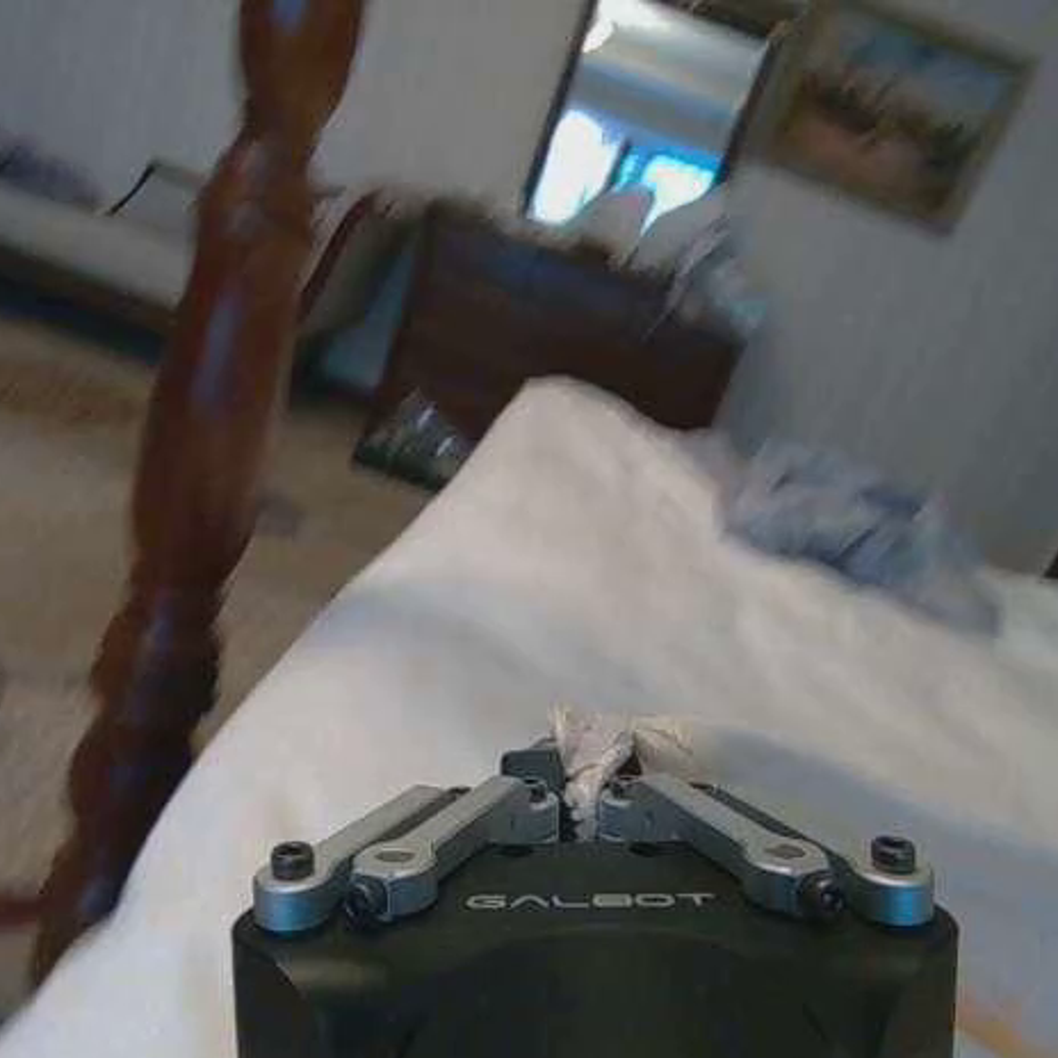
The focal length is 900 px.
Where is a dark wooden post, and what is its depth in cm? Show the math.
Position in the image: (220, 386)
Endpoints: (140, 474), (254, 500)
Span in pixels = √((254 - 140)² + (500 - 474)²) = 117 px
Actual span ≈ 8.2 cm
Depth = focal length · actual span / span in pixels = 900 · 8.2 / 117 = 63.1 cm
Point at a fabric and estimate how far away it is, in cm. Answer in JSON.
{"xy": [1054, 758], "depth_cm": 78.2}
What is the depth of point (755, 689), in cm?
69.7
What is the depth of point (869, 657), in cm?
82.3
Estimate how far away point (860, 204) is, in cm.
331.1
